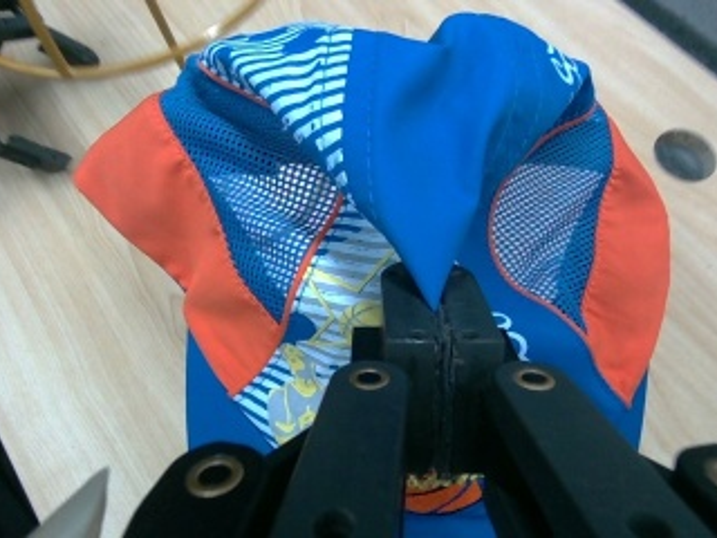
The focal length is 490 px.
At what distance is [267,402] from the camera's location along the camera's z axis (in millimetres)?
140

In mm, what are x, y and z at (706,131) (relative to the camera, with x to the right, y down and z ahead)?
(290, -115, 388)

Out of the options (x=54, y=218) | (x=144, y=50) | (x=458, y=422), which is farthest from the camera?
(x=144, y=50)

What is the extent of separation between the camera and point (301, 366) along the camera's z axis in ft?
0.443

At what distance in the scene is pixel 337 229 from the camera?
0.127 meters

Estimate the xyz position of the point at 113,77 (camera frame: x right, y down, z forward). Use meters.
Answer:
(-0.208, -0.163, 0.421)

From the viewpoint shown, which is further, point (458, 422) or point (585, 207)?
point (585, 207)

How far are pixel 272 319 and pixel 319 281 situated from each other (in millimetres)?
18

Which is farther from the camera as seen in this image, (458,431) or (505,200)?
(505,200)

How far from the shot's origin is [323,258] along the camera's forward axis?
13.0 centimetres

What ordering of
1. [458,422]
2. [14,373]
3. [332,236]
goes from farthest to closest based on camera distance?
[14,373] > [332,236] > [458,422]

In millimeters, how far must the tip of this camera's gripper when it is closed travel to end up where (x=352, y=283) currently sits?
23

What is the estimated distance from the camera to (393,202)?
0.314 feet

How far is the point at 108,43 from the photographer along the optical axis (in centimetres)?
43.7

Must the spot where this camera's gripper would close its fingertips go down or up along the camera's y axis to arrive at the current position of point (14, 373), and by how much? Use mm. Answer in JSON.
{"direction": "down", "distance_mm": 62}

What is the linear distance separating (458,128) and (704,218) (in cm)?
35.0

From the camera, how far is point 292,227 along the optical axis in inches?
5.13

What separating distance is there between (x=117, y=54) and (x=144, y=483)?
13.83 inches

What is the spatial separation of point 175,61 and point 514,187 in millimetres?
389

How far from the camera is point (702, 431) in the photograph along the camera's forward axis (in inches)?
11.94

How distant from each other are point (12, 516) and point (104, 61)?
1.167 ft

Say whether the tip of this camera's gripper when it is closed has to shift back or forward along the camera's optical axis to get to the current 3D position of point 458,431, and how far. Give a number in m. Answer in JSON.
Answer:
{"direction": "back", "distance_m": 0.030}

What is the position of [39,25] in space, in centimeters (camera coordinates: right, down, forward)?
(-24.1, -18.4, 37.9)

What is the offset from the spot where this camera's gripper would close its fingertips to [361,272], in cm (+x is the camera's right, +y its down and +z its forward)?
(-1.3, -0.6, 1.6)

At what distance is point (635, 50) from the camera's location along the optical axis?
42.1 centimetres

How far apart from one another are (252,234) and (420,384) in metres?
0.071

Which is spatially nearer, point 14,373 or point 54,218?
point 14,373
